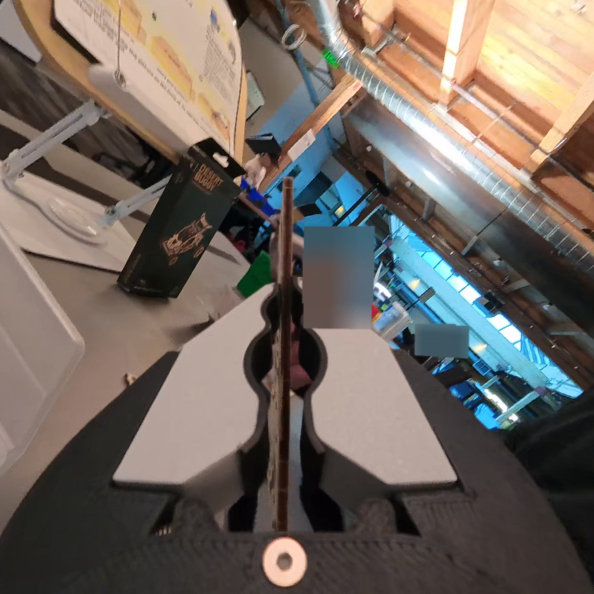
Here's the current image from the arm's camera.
**Tell me the distance from the camera to the surface at x=283, y=244.**
Looks like 0.136 m.

**How far from the surface at x=283, y=244 is the surface at x=397, y=4?**
Estimated: 5.489 m.

**How far back from the surface at x=309, y=460 is the surface at x=85, y=300 along the optical axis?**
About 0.270 m.

**From the camera, how far is the surface at x=397, y=4?**
About 4.347 m.

**Give me the range from the camera to the surface at x=577, y=413.**
Depth: 0.357 m.

